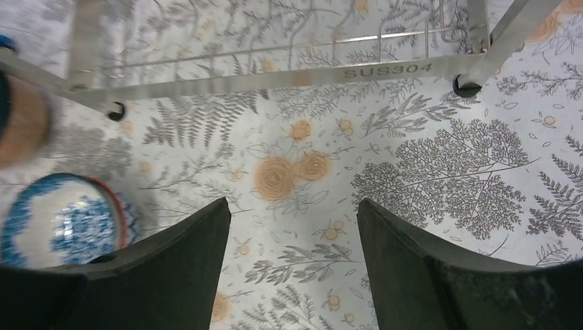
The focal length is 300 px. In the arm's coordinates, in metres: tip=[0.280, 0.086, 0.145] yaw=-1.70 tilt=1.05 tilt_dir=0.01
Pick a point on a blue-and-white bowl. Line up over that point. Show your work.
Blue-and-white bowl: at (61, 229)
Where the gripper would land: (328, 210)
Error right in the picture ≈ -0.271 m
Error up in the picture ≈ -0.019 m
Picture right, in the arm's axes = (cos(yaw), sin(yaw)) = (cos(-1.70), sin(-1.70)) = (-0.129, -0.992)
Picture up, in the arm's axes = (-sin(yaw), cos(yaw)) = (0.992, -0.129)
Move = error right × picture right + error up × picture up = -0.271 × (-0.129, -0.992) + (-0.019) × (0.992, -0.129) = (0.016, 0.271) m
Goal = tip + move = (0.280, 0.086) + (0.016, 0.271) = (0.296, 0.357) m
Length of the move = √(0.016² + 0.271²) = 0.271 m
Lined up before the move (within 0.02 m)? 0.271 ≥ 0.02, so no
